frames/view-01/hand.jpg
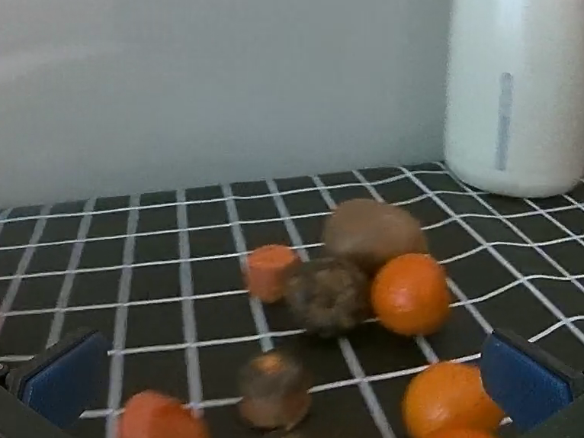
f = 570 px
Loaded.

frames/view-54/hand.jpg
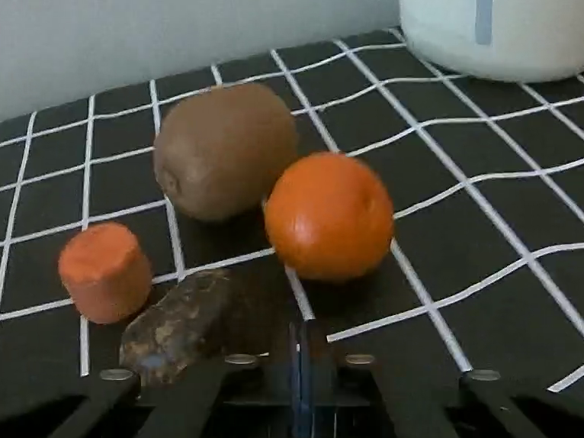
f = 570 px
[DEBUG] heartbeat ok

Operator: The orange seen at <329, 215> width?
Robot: 4.1 cm
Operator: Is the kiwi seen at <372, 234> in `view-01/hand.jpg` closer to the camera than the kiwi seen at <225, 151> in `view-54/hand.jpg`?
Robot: no
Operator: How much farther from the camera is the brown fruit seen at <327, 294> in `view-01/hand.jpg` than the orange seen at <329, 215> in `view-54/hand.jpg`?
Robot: 11.2 cm
